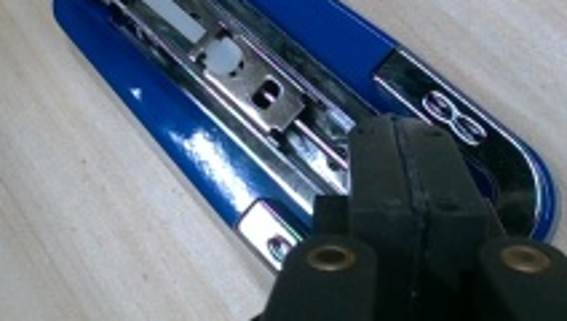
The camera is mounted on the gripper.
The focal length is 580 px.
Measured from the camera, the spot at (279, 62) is 13.8 centimetres away.
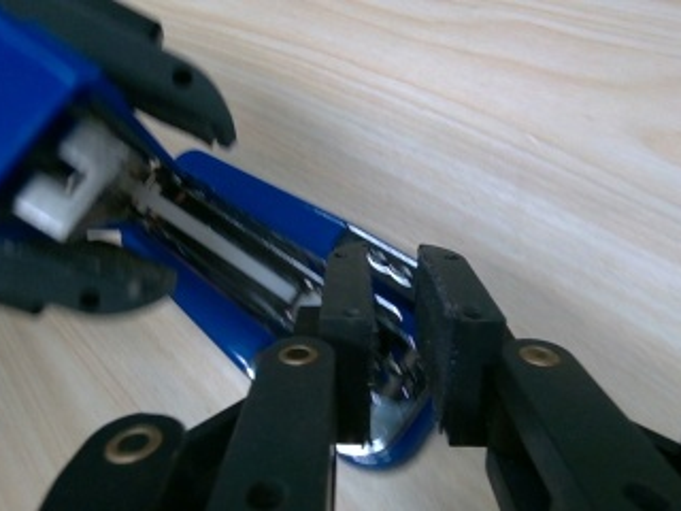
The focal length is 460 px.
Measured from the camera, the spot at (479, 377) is 6.5 centimetres away.
